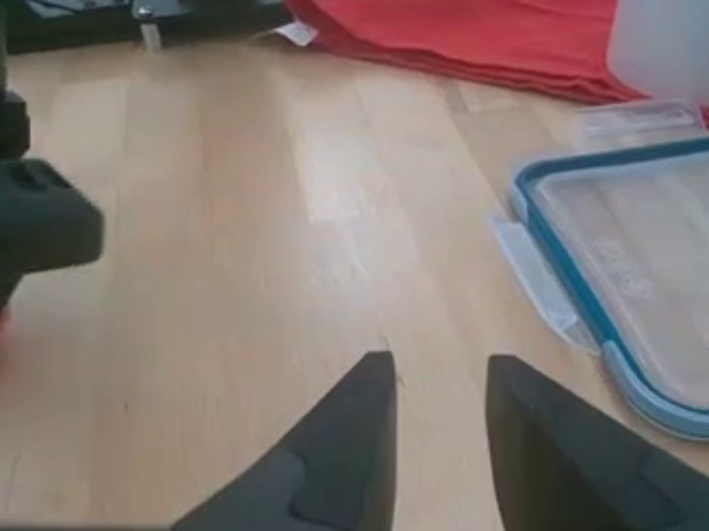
* **front-most of the spot at pixel 506,170, the spot at pixel 395,315:** the spot at pixel 395,315
* **camera-to-spot at pixel 27,382 distance:** 27.8 centimetres
* **distance camera to the spot at pixel 378,191:** 36.0 centimetres
* **the spot at pixel 27,382 to the spot at pixel 395,315 straight line:** 14.8 centimetres
* **the spot at pixel 499,72 distance to camera:** 44.1 centimetres
* **camera-to-spot at pixel 152,282 distance:** 31.8 centimetres
